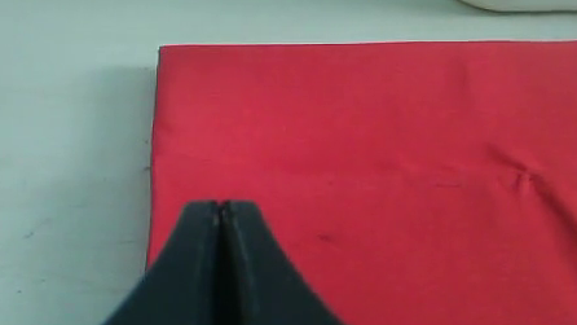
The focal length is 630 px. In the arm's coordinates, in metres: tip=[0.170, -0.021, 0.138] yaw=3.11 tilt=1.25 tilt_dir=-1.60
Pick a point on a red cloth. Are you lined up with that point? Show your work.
Red cloth: pixel (390, 183)
Going straight down, the gripper lands: below the picture
Gap right in the picture: about 0.096 m
Gap up in the picture: about 0.168 m
Picture right, in the arm's axes = (cos(yaw), sin(yaw)) = (cos(3.11), sin(3.11)) = (-1.000, 0.032)
Picture up, in the arm's axes = (-sin(yaw), cos(yaw)) = (-0.032, -1.000)
Move = gap right * picture right + gap up * picture up = 0.096 * (-1.000, 0.032) + 0.168 * (-0.032, -1.000) = (-0.101, -0.165) m
Target = tip + move = (0.170, -0.021) + (-0.101, -0.165) = (0.069, -0.186) m
Distance to move = sqrt((-0.101)^2 + (-0.165)^2) = 0.193 m
Lined up (within 0.02 m)? 0.193 >= 0.02, so no
